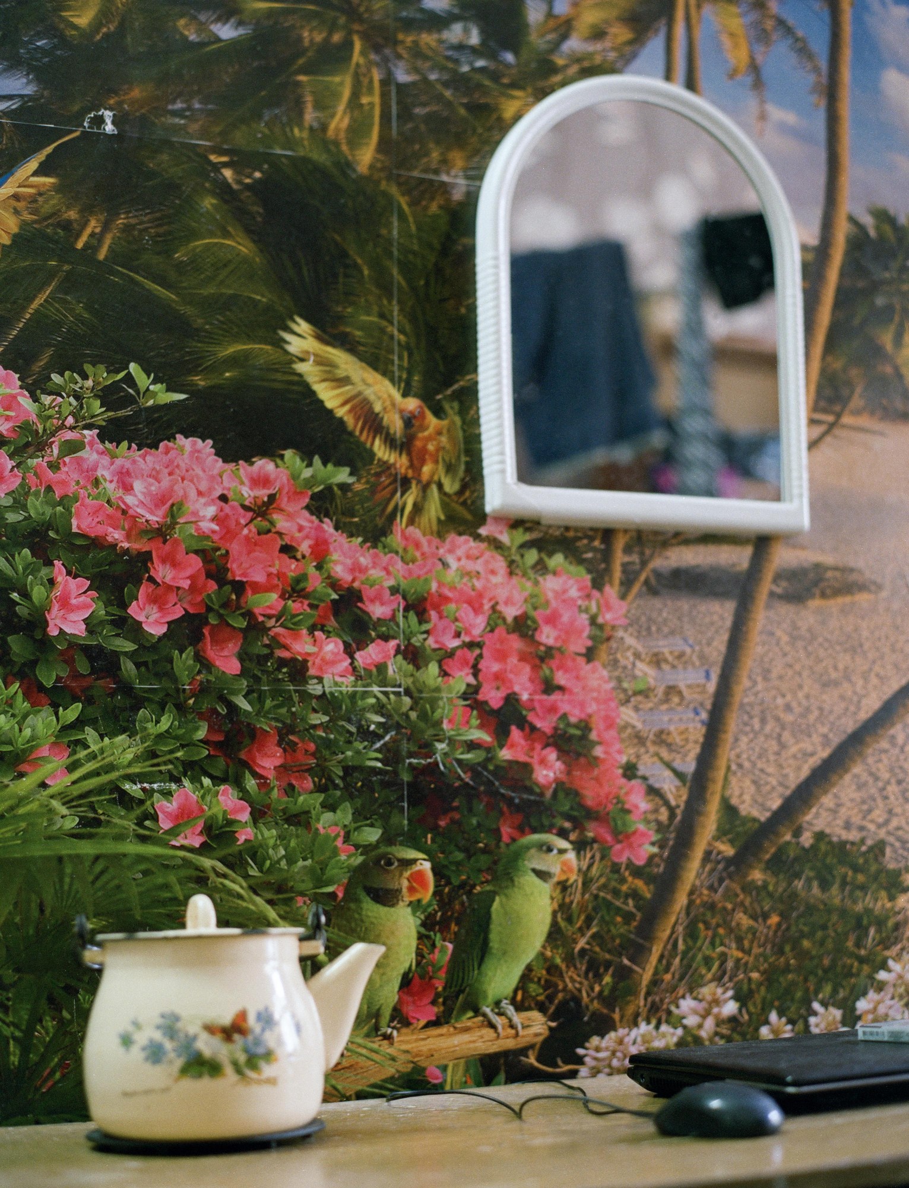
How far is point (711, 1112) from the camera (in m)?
0.777
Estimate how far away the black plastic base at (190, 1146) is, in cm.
76.7
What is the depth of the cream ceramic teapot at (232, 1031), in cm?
76.7
